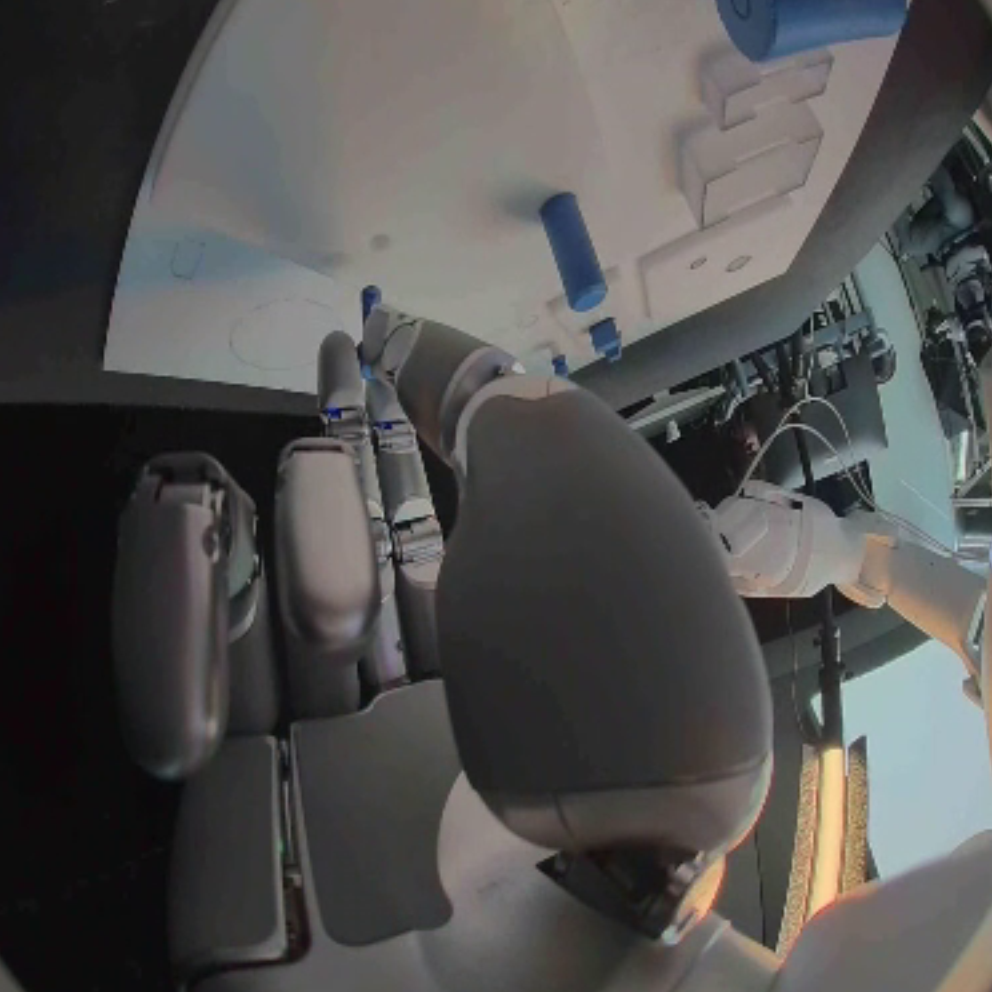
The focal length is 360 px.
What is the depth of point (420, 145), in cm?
10.2
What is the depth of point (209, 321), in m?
0.135
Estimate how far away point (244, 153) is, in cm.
8.0
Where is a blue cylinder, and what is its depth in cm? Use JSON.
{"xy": [569, 238], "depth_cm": 12.5}
